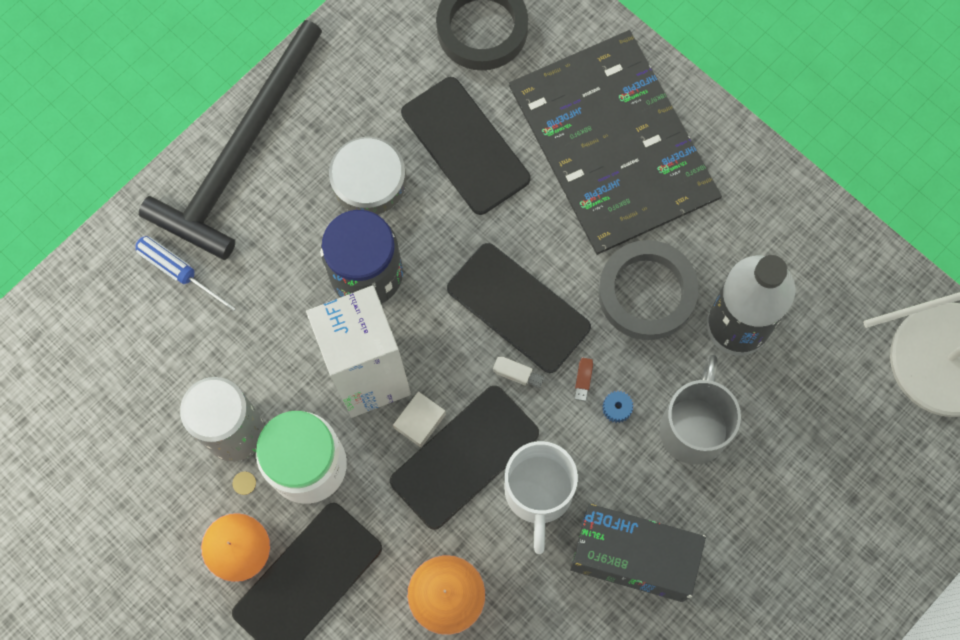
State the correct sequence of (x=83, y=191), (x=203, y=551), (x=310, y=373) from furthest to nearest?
(x=83, y=191) > (x=310, y=373) > (x=203, y=551)

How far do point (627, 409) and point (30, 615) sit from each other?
66.4cm

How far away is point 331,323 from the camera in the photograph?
1331 mm

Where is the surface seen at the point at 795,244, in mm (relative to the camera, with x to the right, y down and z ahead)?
(352, -84, 1553)

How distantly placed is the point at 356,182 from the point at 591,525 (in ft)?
1.513

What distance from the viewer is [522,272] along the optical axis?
5.054ft

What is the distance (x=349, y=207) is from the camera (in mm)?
1553

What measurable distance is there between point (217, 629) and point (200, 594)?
4.1 cm

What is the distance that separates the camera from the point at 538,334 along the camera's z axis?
1.521 metres

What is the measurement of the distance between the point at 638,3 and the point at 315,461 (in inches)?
55.64

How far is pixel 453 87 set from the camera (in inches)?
63.09

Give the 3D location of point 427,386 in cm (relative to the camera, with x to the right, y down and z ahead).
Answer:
(-5.7, 7.2, 151.5)

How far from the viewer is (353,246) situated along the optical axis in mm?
1449

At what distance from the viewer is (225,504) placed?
58.39 inches

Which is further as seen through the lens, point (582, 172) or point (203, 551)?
point (582, 172)

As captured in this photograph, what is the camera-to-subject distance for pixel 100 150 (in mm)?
2461

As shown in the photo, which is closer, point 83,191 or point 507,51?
point 507,51
